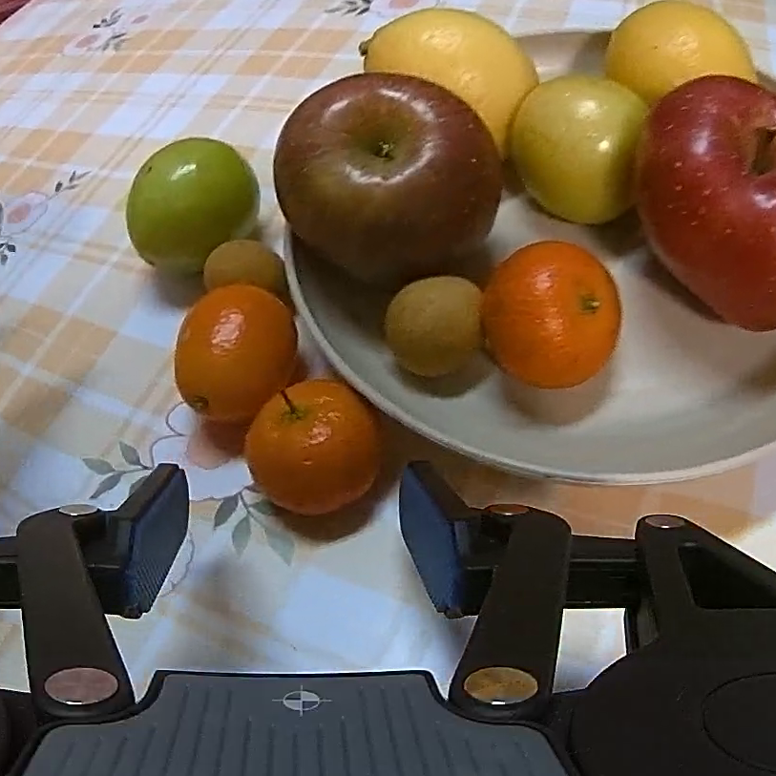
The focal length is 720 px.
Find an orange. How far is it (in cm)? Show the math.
Pixel: (551, 312)
Edge pixels: (551, 241), (551, 388)
Size in pixels = 388 - 241 = 147 px
Physical size ≈ 3.7 cm
Depth = focal length * physical size / size in pixels = 720 * 3.7 / 147 = 18.1 cm
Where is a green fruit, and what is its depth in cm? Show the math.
Pixel: (195, 197)
Edge pixels: (133, 246), (245, 159)
Size in pixels = sqrt((245 - 133)^2 + (246 - 159)^2) = 142 px
Physical size ≈ 4.8 cm
Depth = focal length * physical size / size in pixels = 720 * 4.8 / 142 = 24.3 cm
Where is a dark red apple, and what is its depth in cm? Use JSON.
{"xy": [742, 183], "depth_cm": 14.4}
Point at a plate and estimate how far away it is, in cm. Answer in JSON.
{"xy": [694, 394], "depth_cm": 17.0}
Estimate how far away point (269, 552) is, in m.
0.181
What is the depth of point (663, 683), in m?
0.053
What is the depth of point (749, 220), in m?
0.142
